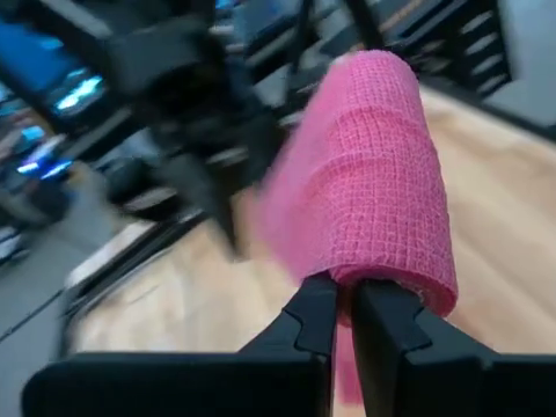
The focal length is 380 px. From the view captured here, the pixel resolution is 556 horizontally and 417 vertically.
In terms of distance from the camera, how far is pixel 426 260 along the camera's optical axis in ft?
0.286

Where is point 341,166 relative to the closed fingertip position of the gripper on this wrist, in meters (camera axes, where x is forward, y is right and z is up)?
(0.001, -0.001, 0.033)

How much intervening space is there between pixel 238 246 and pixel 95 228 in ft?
11.952

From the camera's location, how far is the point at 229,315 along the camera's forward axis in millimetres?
503

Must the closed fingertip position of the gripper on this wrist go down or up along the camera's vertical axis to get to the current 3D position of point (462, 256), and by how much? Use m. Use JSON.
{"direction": "down", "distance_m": 0.028}

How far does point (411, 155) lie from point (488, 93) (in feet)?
2.416

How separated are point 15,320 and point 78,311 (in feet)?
10.208

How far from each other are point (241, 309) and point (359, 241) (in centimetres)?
43.0

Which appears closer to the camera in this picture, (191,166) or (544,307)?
(191,166)

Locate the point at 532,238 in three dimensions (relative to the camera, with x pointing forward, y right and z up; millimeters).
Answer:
(329, 238, -28)

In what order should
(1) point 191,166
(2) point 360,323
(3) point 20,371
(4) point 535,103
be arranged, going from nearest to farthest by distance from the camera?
1. (2) point 360,323
2. (1) point 191,166
3. (4) point 535,103
4. (3) point 20,371

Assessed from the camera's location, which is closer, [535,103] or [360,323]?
[360,323]

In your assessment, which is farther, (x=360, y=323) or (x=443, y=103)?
(x=443, y=103)

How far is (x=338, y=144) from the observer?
0.115 metres

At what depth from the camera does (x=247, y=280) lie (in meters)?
0.524

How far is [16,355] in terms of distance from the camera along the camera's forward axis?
283.0cm

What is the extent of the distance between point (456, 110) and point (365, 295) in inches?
19.45

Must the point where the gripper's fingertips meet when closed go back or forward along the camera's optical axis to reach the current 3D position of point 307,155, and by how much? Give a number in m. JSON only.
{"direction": "forward", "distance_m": 0.021}

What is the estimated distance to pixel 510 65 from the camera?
0.685 m

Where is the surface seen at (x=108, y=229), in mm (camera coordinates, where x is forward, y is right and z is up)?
(3312, -1431, -184)

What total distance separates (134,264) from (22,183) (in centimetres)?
389.4

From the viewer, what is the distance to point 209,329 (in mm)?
508

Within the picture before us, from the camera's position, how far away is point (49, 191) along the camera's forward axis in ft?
13.072

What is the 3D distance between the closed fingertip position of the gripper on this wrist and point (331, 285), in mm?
26

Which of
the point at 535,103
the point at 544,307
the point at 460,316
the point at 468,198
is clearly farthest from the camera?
the point at 535,103

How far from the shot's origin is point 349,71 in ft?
0.446

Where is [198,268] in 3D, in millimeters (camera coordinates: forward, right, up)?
(611, -125, -95)
